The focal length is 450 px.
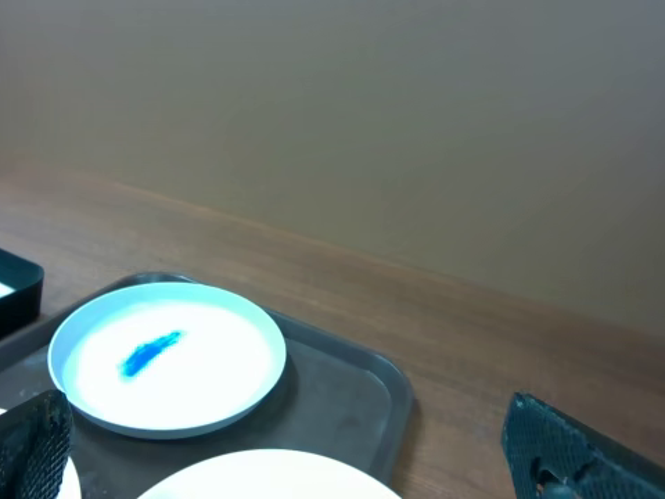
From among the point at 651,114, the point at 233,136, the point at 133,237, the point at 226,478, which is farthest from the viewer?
the point at 233,136

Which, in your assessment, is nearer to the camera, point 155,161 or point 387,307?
point 387,307

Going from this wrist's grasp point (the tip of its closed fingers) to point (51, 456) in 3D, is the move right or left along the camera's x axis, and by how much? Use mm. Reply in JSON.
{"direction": "left", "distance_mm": 45}

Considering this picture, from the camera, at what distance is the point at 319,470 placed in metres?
0.272

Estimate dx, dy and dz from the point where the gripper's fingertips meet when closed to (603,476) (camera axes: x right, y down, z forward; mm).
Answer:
(50, -1, -24)

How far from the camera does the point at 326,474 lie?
27.1cm

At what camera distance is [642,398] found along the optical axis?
0.453 m

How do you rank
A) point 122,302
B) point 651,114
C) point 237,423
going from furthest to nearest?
point 651,114 > point 122,302 > point 237,423

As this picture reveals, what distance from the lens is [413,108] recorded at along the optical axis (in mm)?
552

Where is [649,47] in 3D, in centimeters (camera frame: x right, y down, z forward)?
(30.7, -19.7, 46.6)

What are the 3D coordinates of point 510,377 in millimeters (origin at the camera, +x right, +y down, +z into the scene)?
(166, 121, 441)

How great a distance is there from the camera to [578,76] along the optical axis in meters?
0.492

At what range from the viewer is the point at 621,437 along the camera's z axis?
396 mm

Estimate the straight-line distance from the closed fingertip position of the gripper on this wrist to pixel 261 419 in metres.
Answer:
0.259

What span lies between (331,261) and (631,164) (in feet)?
1.139

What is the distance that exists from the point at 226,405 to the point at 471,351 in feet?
0.852

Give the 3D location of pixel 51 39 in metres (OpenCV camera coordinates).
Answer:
(-0.444, -0.333, 0.665)

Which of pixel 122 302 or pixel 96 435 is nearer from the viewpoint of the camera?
pixel 96 435

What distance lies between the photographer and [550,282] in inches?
22.84

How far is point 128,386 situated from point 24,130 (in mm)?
657

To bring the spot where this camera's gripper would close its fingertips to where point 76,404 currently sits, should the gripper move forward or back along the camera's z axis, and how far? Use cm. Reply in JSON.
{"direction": "forward", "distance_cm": 19.9}

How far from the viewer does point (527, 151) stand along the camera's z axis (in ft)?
1.749

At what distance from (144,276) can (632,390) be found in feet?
1.643

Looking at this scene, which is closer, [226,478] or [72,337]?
[226,478]

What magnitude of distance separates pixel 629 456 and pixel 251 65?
1.990 ft

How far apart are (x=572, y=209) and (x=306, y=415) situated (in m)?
0.394

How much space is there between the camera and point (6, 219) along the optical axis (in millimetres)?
533
